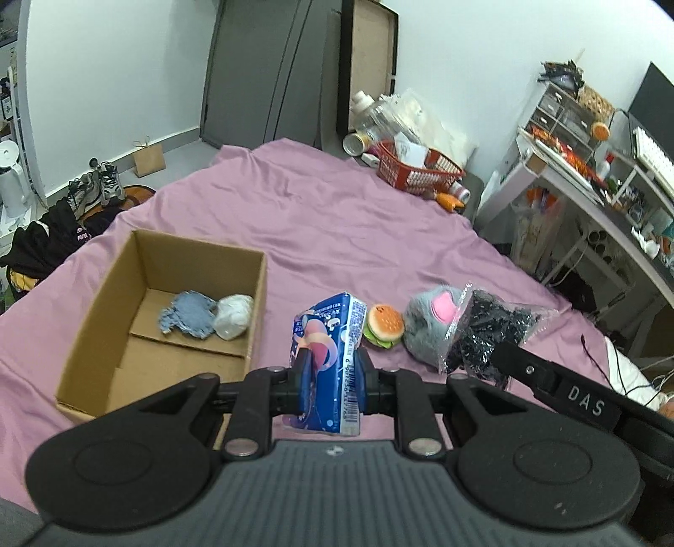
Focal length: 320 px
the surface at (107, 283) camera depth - 0.231 m.
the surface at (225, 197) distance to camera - 0.472 m.
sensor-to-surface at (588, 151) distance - 0.607 m.
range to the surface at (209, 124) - 1.403 m.
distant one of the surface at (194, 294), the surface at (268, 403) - The surface at (194, 294).
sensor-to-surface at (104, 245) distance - 0.341 m.
